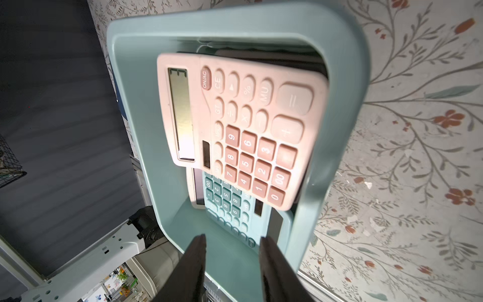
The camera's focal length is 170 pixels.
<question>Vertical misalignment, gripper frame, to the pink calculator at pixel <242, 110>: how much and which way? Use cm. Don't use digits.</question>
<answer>Up five centimetres</answer>
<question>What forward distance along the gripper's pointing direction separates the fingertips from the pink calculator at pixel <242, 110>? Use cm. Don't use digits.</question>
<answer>Seven centimetres</answer>
